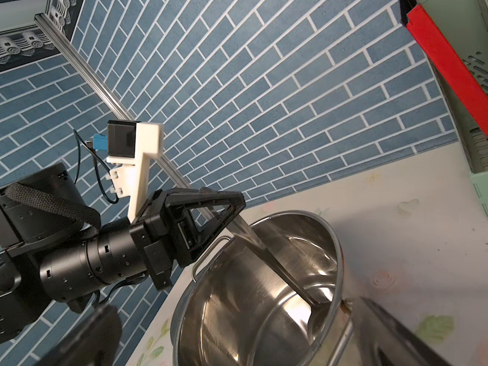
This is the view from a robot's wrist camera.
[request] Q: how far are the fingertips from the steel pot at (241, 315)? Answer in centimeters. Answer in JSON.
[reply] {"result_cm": 41}
